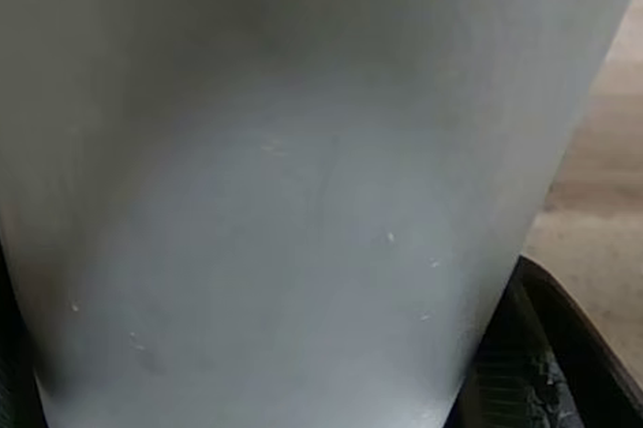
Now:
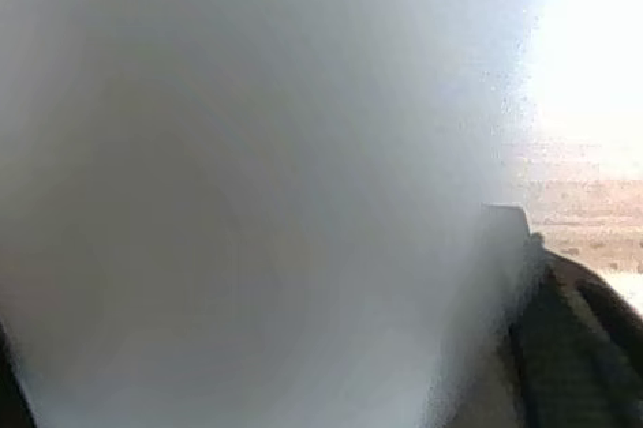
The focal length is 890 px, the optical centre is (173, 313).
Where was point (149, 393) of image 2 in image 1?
[112, 248]
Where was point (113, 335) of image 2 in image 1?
[85, 197]
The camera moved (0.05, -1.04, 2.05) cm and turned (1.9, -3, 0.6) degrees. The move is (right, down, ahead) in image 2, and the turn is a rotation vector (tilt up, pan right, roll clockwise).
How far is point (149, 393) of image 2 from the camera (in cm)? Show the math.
In image 1: (112, 248)
Lens distortion: small
Without the rotation = (112, 248) rotated by (-1.9, 3, -0.6) degrees = (158, 278)
Disparity in y = 278 − 393 = -115 px
Pixels from centre = 278 − 313 = -35 px
Depth = (focal length × move down − pixels from centre × move ahead) / disparity = (890 × (-1.04) − (-35) × 2.05) / (-115) = (-925.6 − (-71.75)) / (-115) = -853.85 / (-115) = 7.4 cm
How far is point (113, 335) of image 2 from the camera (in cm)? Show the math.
In image 1: (85, 197)
Lens distortion: small
Without the rotation = (85, 197) rotated by (-1.9, 3, -0.6) degrees = (131, 228)
Disparity in y = 228 − 335 = -107 px
Pixels from centre = 228 − 313 = -85 px
Depth = (focal length × move down − pixels from centre × move ahead) / disparity = (890 × (-1.04) − (-85) × 2.05) / (-107) = (-925.6 − (-174.25)) / (-107) = -751.35 / (-107) = 7.0 cm
